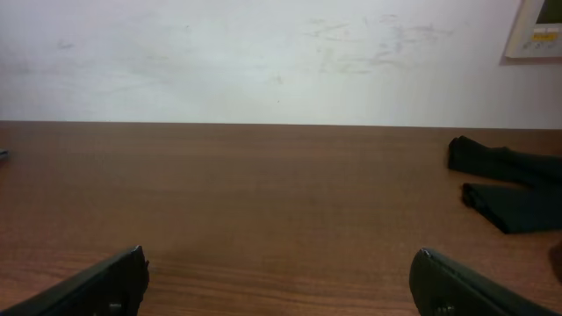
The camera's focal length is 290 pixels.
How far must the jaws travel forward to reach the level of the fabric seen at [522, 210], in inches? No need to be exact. Approx. 9in.
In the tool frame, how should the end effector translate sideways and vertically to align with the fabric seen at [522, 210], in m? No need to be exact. Right 0.30m, down 0.14m.
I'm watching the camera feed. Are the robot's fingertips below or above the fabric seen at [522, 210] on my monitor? Below.
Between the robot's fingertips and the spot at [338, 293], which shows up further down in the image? The spot at [338, 293].
